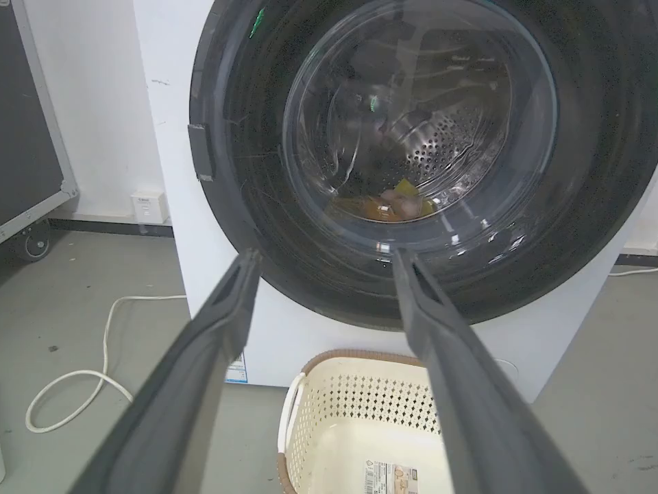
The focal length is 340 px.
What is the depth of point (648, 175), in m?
0.34
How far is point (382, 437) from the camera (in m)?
0.57
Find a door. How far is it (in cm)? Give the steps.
Position in the image: (580, 206)
Edge pixels: (195, 165), (656, 165)
Span in the image = 656 - 195 = 461 px
Physical span ≈ 49.1 cm
Depth = focal length · physical span / span in the image = 340 · 49.1 / 461 = 36.2 cm
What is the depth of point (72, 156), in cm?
102.2
